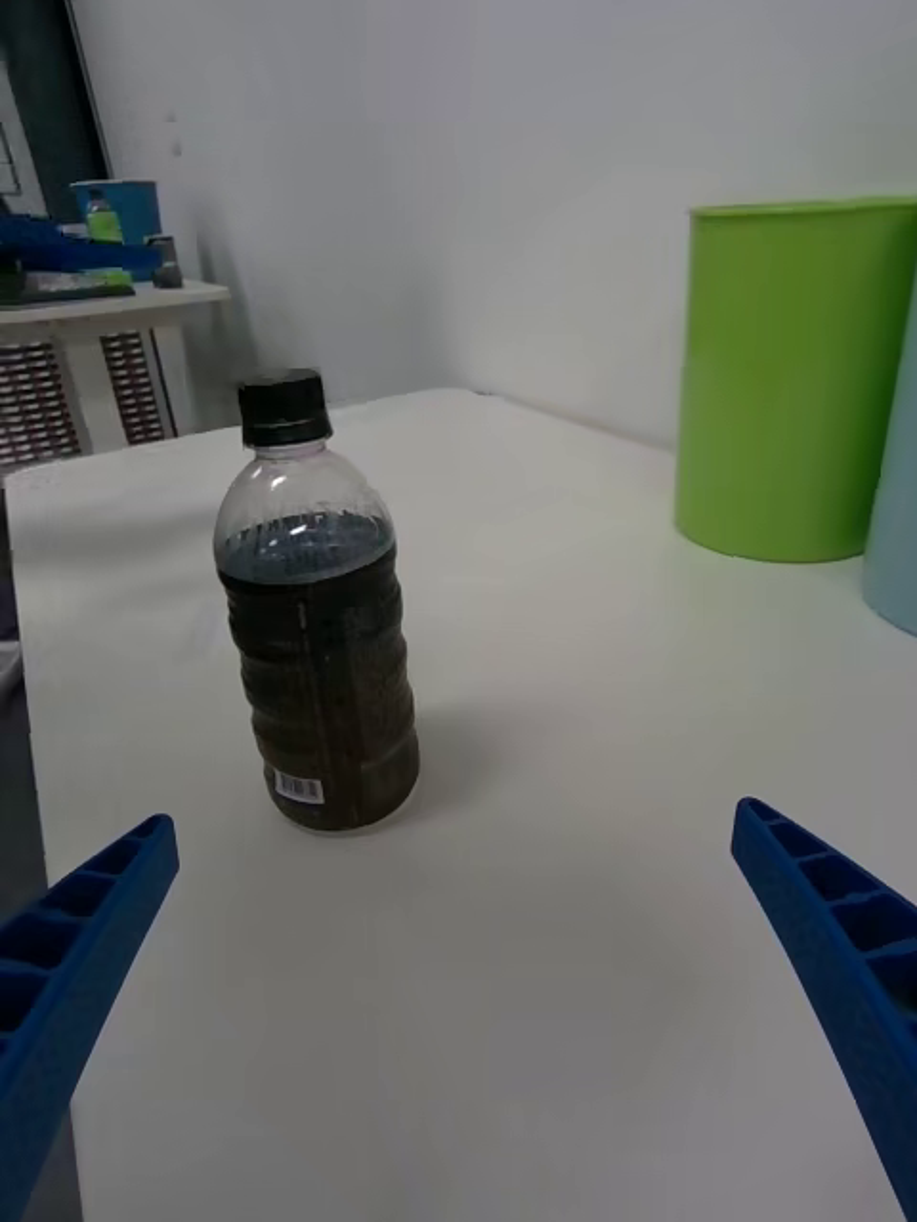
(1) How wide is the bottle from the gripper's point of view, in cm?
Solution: 6.5 cm.
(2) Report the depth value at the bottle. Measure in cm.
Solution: 26.9 cm.
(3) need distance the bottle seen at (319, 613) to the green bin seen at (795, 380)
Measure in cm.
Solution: 34.3 cm.
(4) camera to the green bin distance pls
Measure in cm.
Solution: 45.0 cm.
